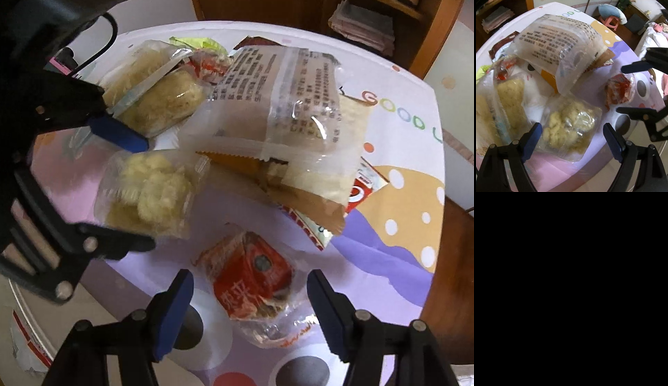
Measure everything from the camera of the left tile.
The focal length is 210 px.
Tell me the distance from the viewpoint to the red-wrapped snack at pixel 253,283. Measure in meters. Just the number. 0.10
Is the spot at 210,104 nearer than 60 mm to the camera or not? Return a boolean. false
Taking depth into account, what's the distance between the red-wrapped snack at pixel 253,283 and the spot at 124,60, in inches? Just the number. 10
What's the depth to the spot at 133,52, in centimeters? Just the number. 19
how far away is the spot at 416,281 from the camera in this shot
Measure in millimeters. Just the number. 111
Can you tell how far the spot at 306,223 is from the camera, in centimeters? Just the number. 13
